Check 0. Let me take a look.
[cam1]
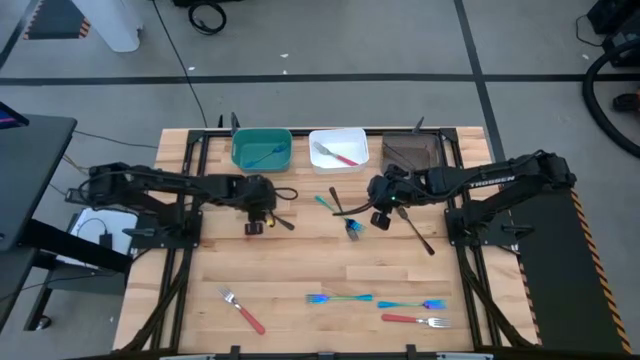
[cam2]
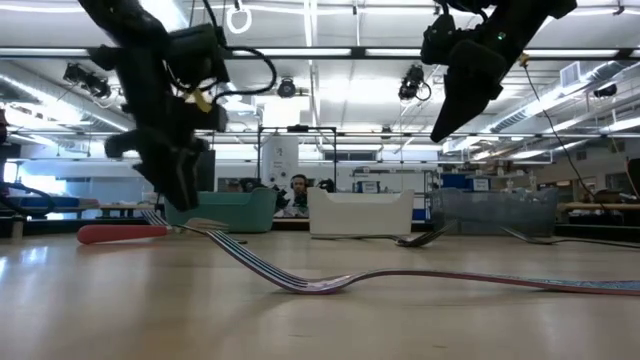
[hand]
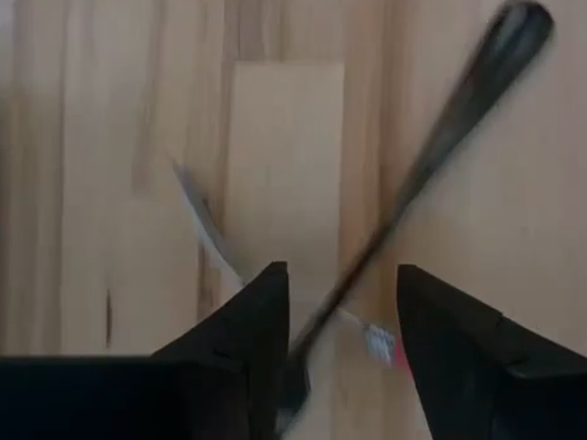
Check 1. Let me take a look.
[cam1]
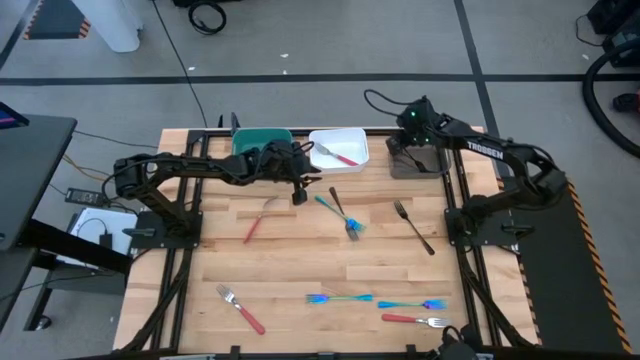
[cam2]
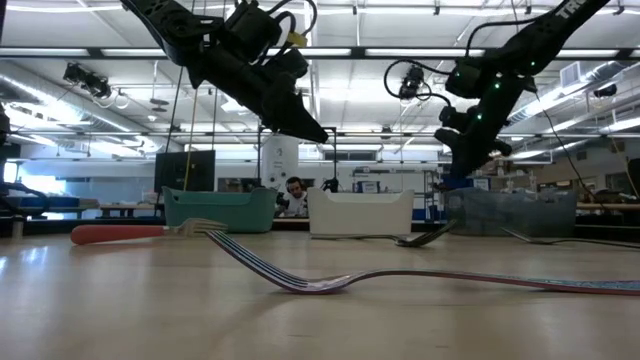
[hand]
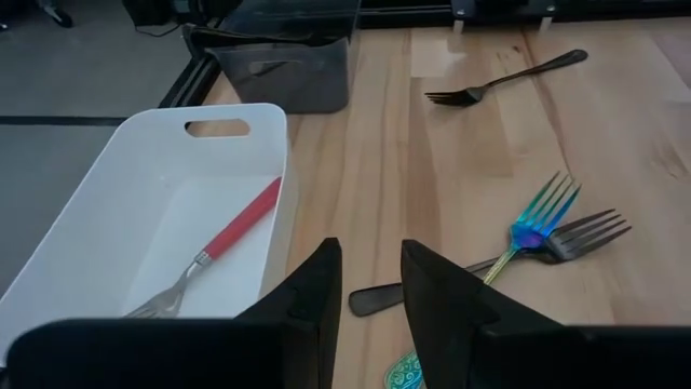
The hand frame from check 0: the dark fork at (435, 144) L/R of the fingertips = right
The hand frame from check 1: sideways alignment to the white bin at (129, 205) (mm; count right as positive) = -187
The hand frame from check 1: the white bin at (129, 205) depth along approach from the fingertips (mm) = 165
